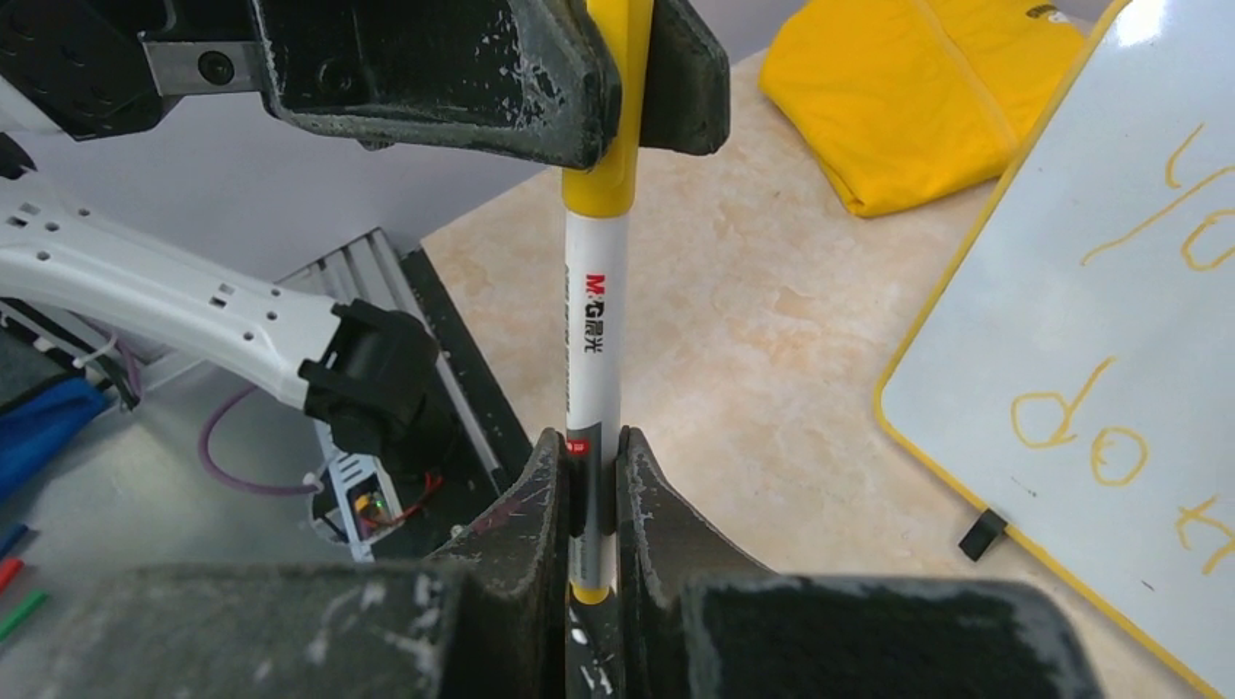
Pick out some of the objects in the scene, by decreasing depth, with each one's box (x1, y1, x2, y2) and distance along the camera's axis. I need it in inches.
- blue fabric: [0, 377, 106, 502]; 23.4 in
- yellow folded cloth: [760, 0, 1084, 217]; 22.6 in
- whiteboard: [877, 0, 1235, 696]; 13.1 in

